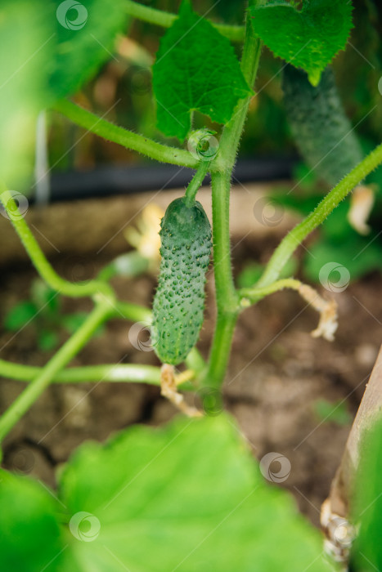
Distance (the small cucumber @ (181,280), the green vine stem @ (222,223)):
3.6 cm
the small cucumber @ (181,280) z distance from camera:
43.3 cm
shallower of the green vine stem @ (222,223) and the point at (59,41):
The point at (59,41)
